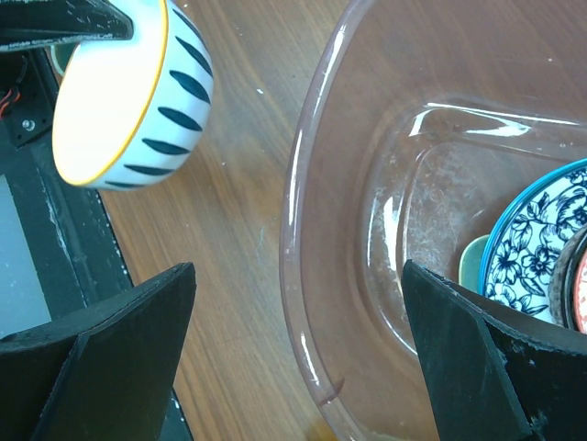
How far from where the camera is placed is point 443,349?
0.106 m

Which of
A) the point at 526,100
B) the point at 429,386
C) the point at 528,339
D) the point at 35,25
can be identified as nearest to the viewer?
the point at 528,339

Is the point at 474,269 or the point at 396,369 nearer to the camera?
the point at 474,269

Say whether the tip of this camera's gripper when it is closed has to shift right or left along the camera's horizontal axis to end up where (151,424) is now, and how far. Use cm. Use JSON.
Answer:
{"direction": "left", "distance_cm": 4.3}

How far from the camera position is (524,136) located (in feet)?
1.076

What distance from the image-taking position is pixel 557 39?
32.9cm

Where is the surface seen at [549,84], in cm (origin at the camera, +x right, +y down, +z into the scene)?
(22.9, -13.0, 32.7)

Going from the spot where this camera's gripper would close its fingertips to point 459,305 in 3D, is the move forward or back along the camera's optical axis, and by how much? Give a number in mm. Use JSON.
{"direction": "back", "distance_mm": 54}

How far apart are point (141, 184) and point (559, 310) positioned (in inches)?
9.34

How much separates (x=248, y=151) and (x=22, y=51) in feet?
1.074

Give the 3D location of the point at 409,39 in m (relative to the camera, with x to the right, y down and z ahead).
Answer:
(0.109, -0.187, 0.360)

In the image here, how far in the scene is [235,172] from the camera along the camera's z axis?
0.389 m

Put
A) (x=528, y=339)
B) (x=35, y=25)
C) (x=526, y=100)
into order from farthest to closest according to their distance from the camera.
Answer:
(x=526, y=100)
(x=35, y=25)
(x=528, y=339)

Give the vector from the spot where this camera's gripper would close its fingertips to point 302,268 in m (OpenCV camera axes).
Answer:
(0.002, 0.006, 0.055)

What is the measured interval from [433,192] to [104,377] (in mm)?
316

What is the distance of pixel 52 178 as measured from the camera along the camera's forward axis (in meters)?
0.440

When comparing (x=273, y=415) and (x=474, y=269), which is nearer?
(x=474, y=269)

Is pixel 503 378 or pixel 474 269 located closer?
pixel 503 378

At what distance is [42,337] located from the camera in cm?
7.3

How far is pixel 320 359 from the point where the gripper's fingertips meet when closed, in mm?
74

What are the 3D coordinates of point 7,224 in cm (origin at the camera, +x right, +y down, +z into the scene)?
(-36.7, -0.2, 44.6)

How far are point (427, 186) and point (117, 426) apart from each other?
31.5 cm

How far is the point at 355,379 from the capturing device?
1.122ft

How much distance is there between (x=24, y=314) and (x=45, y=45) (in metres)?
0.359

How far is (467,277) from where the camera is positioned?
0.974ft

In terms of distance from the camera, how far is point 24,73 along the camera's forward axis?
1.471 ft

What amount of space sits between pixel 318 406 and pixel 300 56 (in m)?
0.338
